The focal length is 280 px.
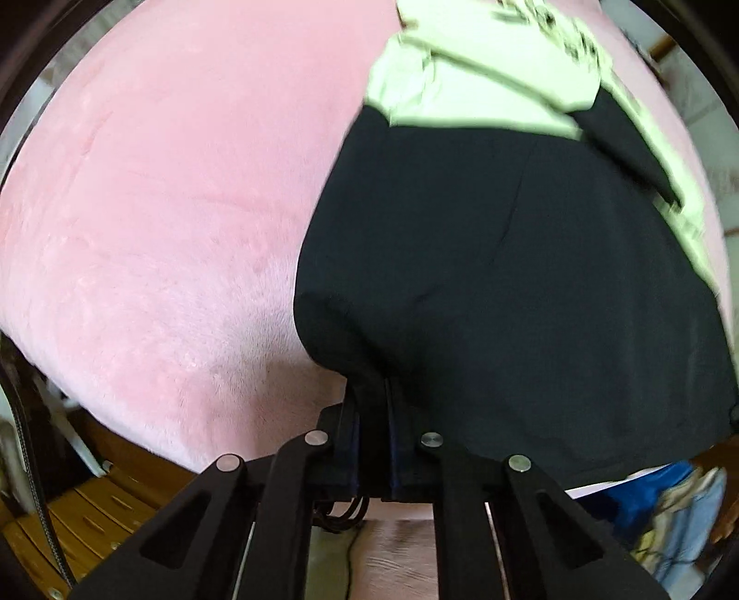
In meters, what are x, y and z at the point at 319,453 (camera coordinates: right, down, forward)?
(-0.013, 0.039, 0.071)

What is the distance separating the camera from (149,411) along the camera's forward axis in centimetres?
11.8

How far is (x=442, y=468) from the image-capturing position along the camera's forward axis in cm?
6.4

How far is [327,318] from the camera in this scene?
0.121m

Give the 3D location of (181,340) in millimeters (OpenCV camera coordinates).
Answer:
(-97, 14, 125)

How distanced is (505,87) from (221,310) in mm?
248

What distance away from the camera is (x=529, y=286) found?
0.129 metres

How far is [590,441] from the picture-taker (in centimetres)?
12.3

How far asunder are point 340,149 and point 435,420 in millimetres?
147

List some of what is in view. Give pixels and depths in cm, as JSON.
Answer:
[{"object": "pink plush cover", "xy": [162, 208], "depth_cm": 13.1}]

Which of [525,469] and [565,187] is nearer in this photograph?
[525,469]

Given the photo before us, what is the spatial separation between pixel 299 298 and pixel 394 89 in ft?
0.456

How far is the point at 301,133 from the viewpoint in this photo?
0.141m

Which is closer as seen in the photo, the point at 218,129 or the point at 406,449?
the point at 406,449

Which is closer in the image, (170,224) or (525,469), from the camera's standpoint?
(525,469)

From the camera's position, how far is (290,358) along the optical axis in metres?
0.128

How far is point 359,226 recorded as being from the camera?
126mm

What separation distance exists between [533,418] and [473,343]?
5.6cm
